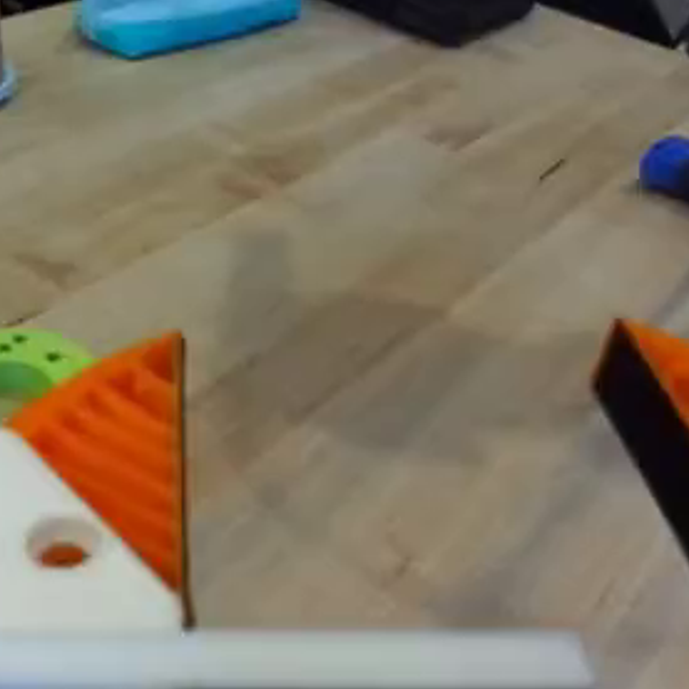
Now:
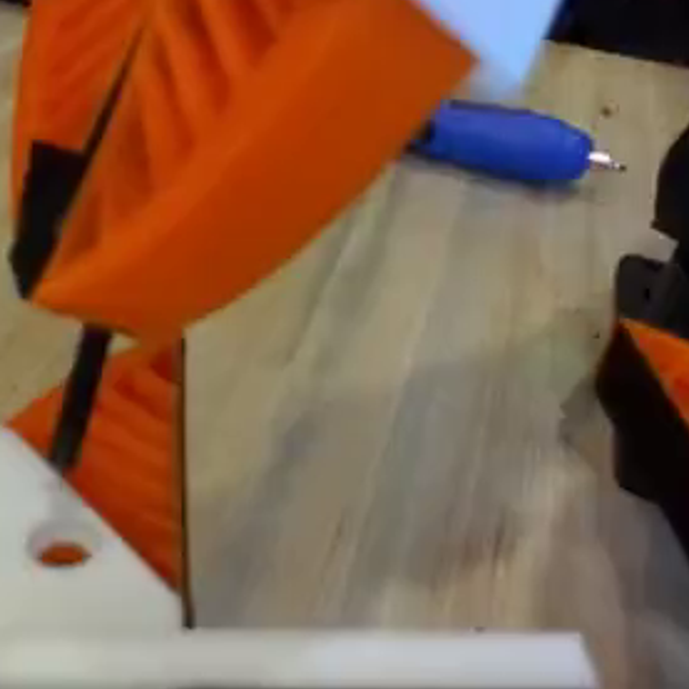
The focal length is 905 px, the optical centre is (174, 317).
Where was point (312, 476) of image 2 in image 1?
[582, 538]
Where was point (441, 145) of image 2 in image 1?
out of view
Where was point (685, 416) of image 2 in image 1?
on the gripper
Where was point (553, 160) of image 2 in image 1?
out of view
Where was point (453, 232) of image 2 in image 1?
out of view
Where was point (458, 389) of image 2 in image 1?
out of view
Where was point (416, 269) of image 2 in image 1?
out of view
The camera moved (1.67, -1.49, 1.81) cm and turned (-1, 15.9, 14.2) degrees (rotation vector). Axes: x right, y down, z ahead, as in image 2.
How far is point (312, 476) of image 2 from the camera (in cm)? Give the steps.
Match in image 1: (582, 538)
Lens distortion: small
Without the rotation = (582, 538) rotated by (1, -15.9, -14.2) degrees = (344, 435)
Parallax in y = 435 - 476 = -41 px
Pixels from centre = 435 - 317 = 118 px
Depth = (focal length * move down - pixels from centre * move ahead) / parallax = (905 * (-1.49) - 118 * 1.81) / (-41) = (-1348.45 - 213.58) / (-41) = -1562.03 / (-41) = 38.1 cm
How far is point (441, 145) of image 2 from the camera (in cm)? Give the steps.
Match in image 1: out of view, so can't triangulate
Depth by eye ~ 62.0 cm
